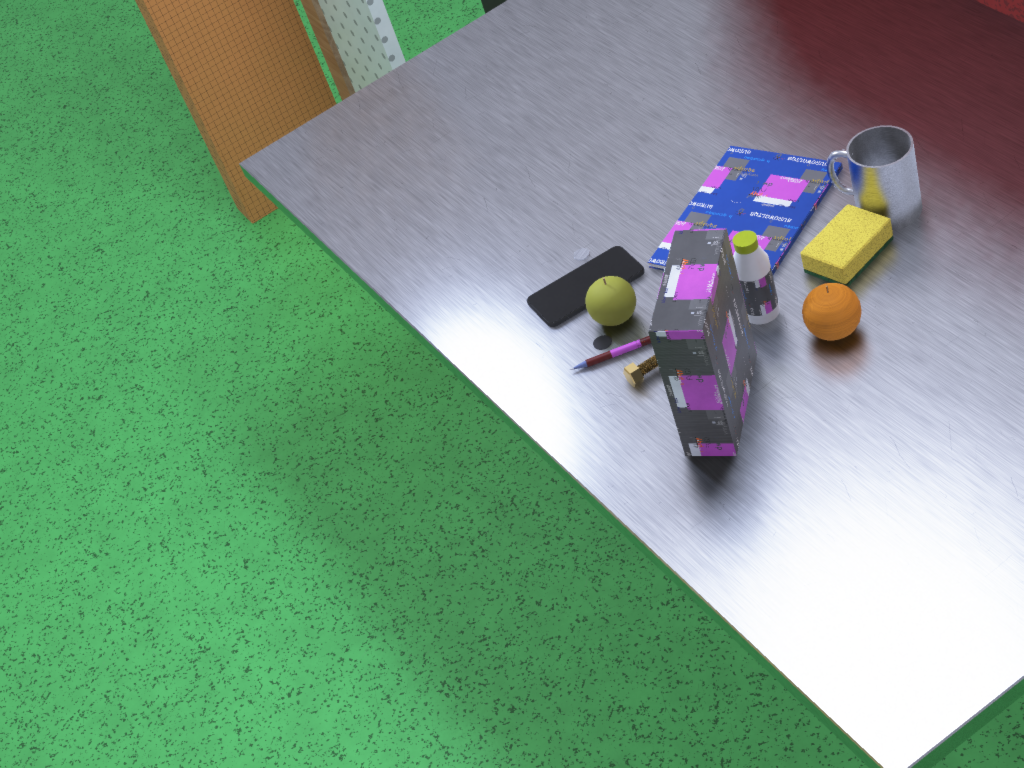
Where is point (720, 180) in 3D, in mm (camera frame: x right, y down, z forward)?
(289, -282, 2407)

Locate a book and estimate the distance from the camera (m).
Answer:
[755,200], 2.357 m

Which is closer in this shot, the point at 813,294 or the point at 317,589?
the point at 813,294

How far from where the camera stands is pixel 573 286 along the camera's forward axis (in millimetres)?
2336

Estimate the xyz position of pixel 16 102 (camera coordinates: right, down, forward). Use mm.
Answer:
(-1298, -738, 4558)

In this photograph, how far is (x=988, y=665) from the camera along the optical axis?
1.768 metres

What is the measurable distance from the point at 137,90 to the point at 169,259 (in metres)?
0.750

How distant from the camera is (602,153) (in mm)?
2538

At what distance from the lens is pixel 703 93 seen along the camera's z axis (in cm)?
257.4

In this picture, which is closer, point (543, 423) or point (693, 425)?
point (693, 425)

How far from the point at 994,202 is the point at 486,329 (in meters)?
0.682

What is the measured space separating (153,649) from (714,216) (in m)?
1.348

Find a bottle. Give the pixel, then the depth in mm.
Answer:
(755, 278), 2147 mm

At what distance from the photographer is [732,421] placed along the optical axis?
2.039 metres

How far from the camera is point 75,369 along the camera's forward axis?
12.119ft

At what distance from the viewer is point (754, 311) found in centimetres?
218.7

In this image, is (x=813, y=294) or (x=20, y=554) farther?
(x=20, y=554)

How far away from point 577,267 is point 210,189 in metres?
1.858

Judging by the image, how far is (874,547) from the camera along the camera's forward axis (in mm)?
1910
